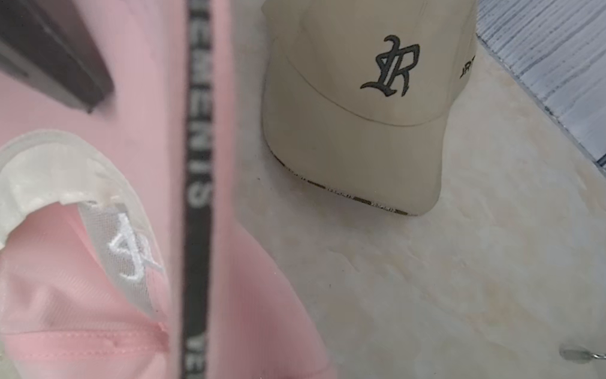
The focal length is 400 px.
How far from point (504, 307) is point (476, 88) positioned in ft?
0.667

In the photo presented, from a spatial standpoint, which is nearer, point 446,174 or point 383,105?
point 383,105

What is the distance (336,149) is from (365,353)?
5.76 inches

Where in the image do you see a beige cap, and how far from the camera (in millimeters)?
(373, 66), 339 millimeters

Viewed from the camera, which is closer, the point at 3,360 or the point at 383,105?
the point at 3,360

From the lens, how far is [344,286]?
1.067 ft

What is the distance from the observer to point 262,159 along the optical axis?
334mm

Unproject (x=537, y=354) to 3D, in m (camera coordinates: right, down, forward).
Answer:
(0.173, 0.119, 0.374)

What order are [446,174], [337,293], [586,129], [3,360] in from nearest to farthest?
[3,360] → [337,293] → [446,174] → [586,129]

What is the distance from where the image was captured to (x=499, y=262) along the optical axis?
1.288ft

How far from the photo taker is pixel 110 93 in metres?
0.090

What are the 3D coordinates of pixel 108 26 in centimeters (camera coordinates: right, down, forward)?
(-4.3, -3.3, 8.0)

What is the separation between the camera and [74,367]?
0.513 ft

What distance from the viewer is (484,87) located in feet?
1.549

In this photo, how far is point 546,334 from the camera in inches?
15.12

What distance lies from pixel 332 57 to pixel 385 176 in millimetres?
99

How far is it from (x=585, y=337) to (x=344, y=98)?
26.5 cm

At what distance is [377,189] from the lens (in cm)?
34.4
